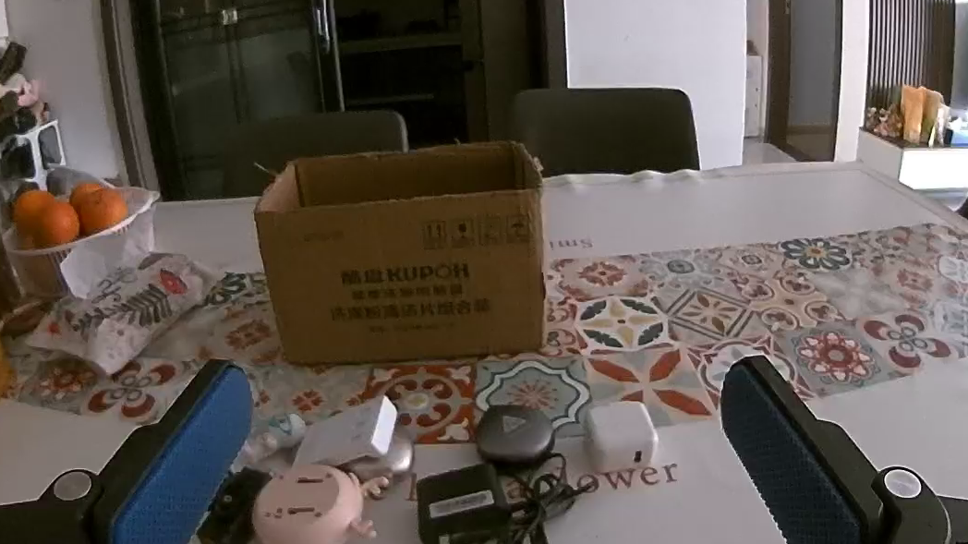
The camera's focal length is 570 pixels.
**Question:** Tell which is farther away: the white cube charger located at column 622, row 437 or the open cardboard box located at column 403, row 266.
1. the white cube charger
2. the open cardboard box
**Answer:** 2

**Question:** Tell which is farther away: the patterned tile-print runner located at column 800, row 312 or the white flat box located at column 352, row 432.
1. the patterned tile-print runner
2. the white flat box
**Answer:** 1

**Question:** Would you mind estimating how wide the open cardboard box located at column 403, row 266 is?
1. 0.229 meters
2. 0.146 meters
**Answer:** 1

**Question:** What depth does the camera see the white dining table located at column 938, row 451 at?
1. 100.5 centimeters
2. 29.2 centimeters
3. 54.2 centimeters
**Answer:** 2

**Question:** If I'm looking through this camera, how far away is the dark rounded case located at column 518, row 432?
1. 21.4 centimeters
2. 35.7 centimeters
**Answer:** 2

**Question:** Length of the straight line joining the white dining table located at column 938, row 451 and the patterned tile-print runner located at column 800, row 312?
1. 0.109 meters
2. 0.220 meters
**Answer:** 2

